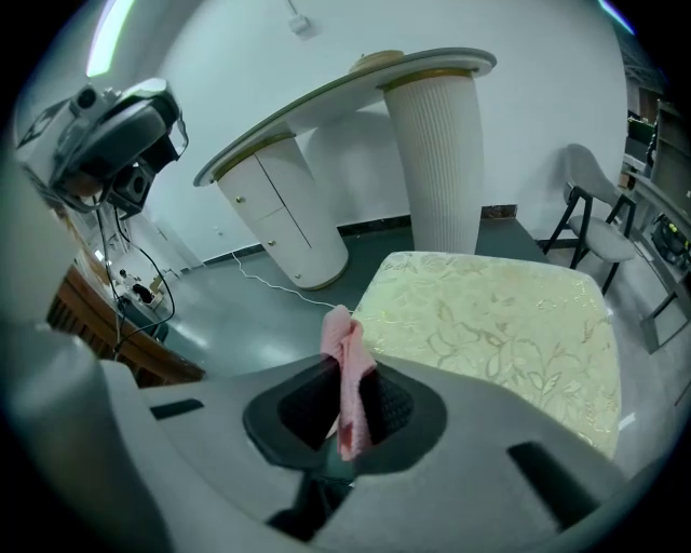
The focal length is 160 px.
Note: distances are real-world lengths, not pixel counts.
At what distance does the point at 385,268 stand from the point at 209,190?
1.826m

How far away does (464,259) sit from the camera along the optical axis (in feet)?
0.629

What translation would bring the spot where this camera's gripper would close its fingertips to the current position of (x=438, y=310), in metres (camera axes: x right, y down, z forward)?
(0.106, -0.011, 0.053)

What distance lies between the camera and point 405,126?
35.7 centimetres

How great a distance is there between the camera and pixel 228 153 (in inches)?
14.72

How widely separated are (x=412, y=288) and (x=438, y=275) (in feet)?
0.125

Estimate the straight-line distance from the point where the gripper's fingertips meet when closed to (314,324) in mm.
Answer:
695

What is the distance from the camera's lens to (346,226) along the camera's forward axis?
1165 mm

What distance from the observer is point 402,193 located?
90.0 centimetres

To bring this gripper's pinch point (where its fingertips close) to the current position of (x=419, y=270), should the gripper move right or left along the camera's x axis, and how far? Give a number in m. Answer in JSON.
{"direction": "right", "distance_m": 0.105}

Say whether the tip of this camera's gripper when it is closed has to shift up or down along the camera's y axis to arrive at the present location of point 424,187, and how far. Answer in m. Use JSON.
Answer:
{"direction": "up", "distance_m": 0.322}

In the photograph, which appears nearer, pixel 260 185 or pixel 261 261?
pixel 260 185

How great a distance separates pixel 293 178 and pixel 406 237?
722 millimetres

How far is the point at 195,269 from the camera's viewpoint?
2401 mm

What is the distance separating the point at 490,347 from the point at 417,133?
1.680 ft

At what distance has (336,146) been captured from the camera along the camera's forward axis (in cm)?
78.3

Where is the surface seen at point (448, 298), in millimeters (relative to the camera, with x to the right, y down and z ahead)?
(113, 30, 163)

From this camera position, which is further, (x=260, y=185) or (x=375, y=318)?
(x=260, y=185)

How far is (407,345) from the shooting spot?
150 mm

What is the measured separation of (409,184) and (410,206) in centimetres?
9.7

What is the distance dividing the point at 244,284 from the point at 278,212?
3.225 ft

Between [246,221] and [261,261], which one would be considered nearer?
[246,221]

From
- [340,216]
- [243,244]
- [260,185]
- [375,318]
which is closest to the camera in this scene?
[375,318]

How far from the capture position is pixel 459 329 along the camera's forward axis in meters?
0.137

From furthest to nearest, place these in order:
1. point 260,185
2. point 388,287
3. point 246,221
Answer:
1. point 246,221
2. point 260,185
3. point 388,287

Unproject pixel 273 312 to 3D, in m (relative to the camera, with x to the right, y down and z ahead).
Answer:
(-0.443, 0.249, 0.909)

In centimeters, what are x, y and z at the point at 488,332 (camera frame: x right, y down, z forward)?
(13.6, 5.9, 12.2)
